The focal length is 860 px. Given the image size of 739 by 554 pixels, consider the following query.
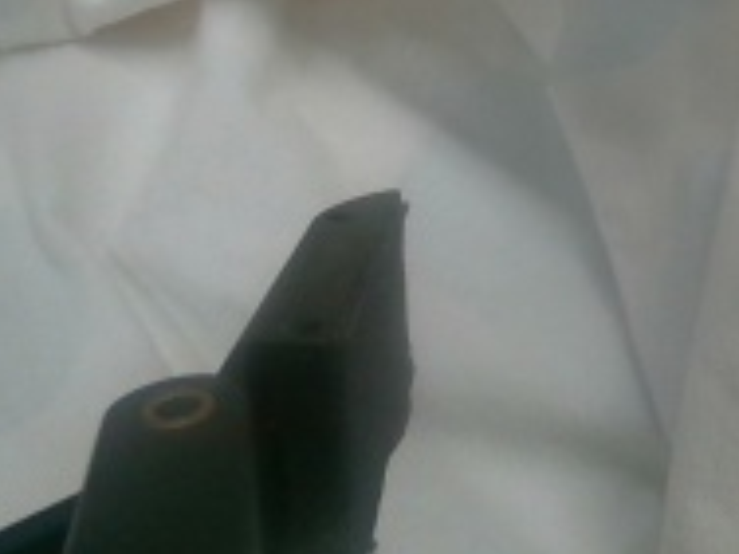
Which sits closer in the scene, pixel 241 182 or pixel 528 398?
pixel 528 398

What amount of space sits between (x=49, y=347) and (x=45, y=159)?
53 mm

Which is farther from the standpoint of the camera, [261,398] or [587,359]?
[587,359]

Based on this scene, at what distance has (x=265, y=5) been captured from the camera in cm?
23.6

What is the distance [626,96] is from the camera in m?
0.195

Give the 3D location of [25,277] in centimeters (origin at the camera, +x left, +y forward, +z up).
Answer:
(7.7, 21.1, 0.1)

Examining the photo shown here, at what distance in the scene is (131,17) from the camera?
0.243 m

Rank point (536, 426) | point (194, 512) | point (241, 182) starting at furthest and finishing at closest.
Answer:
point (241, 182), point (536, 426), point (194, 512)

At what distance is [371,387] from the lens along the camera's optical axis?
84mm

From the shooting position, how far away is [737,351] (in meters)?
0.125

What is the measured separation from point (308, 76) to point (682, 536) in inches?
5.78

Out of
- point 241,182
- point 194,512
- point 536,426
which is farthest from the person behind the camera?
point 241,182

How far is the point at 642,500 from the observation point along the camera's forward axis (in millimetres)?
160

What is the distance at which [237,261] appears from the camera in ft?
0.648

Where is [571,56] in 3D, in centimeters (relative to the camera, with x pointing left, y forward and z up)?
(-5.0, 20.5, 5.5)

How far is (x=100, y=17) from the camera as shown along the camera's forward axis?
0.237m

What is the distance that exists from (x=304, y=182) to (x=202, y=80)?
0.044 metres

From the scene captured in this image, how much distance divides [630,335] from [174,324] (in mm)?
97

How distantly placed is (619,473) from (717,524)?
33 mm

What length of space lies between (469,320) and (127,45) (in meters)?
0.127

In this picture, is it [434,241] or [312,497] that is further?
[434,241]

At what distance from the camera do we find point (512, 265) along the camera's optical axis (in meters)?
0.186

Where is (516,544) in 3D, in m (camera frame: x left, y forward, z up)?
(-0.028, 0.161, -0.050)
